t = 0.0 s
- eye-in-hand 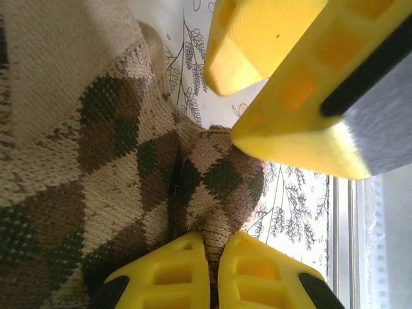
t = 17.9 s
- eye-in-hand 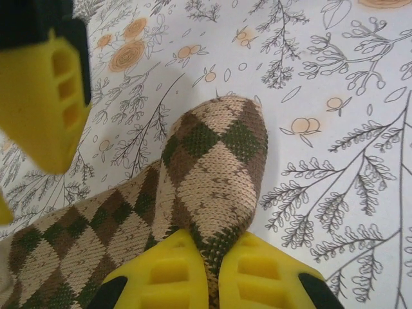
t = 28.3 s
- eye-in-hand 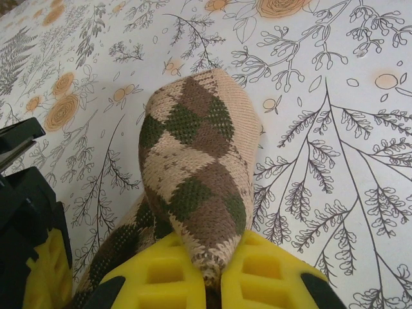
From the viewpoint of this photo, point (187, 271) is seven centimetres away.
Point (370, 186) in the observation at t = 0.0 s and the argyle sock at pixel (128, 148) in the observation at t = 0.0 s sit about twenty-seven centimetres from each other.
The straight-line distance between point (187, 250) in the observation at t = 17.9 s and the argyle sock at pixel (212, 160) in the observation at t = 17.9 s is three centimetres.
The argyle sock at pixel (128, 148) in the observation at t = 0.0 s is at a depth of eight centimetres.
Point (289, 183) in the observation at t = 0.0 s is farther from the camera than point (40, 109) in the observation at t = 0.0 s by eleven centimetres.
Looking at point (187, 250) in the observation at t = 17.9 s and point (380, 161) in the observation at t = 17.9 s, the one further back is point (380, 161) in the observation at t = 17.9 s.
